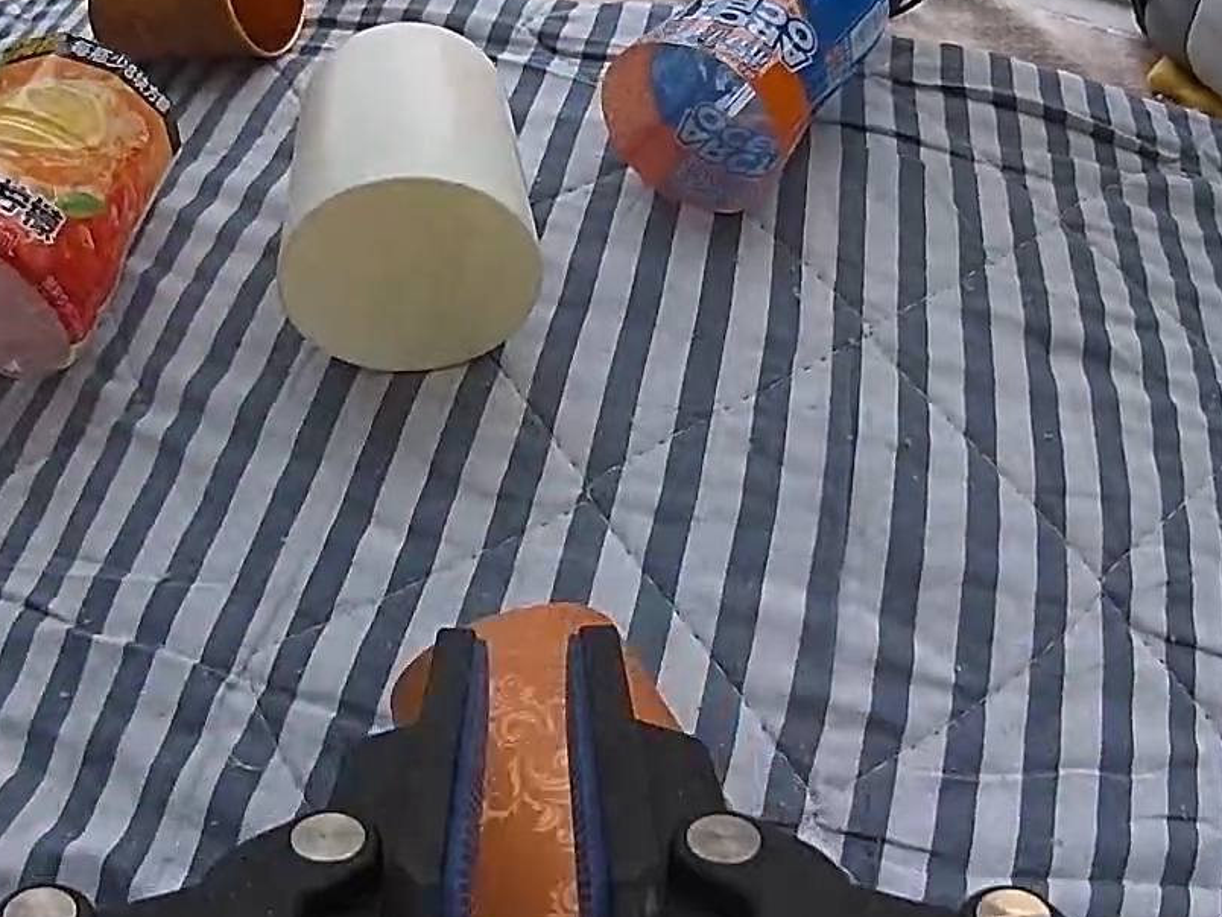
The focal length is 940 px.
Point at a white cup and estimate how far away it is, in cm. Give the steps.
Pixel: (406, 201)
Edges: (286, 197), (528, 197)
Size in the image = 528 − 286 = 242 px
Physical size ≈ 6.4 cm
Distance from the camera = focal length × physical size ÷ size in the image = 940 × 6.4 ÷ 242 = 24.9 cm
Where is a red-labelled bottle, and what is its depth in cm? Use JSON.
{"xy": [18, 231], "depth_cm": 24.2}
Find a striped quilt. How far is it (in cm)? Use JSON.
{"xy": [1128, 498], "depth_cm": 23.0}
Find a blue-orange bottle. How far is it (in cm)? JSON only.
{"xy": [740, 63], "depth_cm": 26.5}
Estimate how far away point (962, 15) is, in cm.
37.7
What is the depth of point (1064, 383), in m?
0.255
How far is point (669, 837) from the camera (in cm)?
8.2
